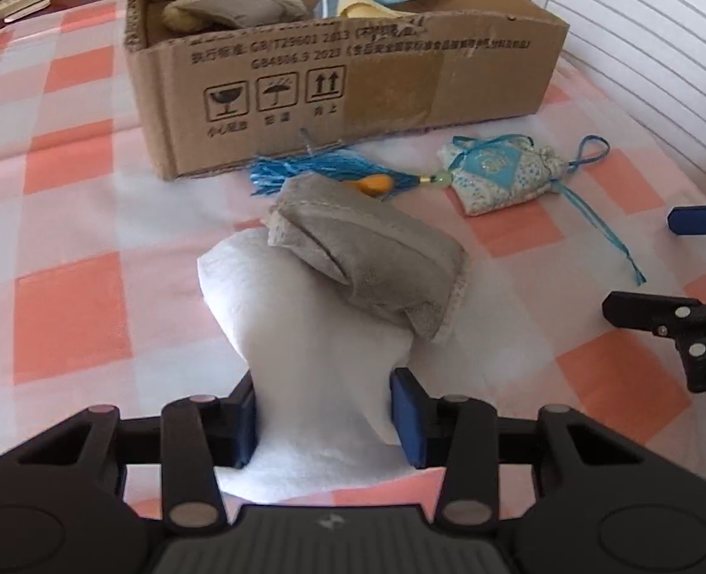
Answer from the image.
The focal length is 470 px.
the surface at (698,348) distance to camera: 14.1 cm
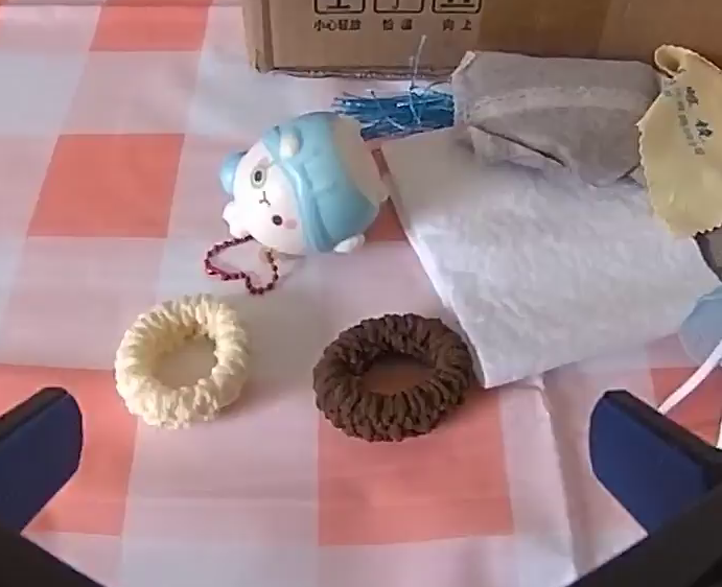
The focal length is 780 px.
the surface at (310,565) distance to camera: 20.9 cm
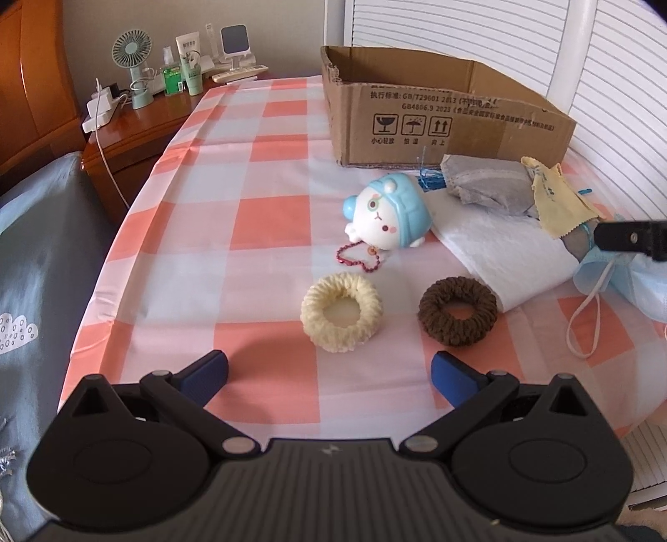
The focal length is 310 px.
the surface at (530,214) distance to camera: 21.1 cm
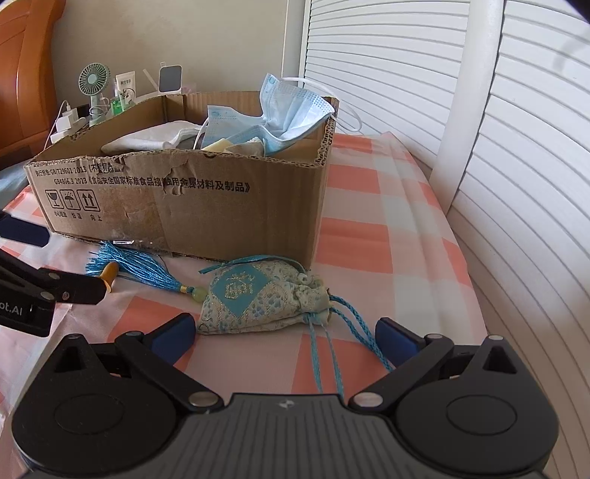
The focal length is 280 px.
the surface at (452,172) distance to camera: 29.7 cm
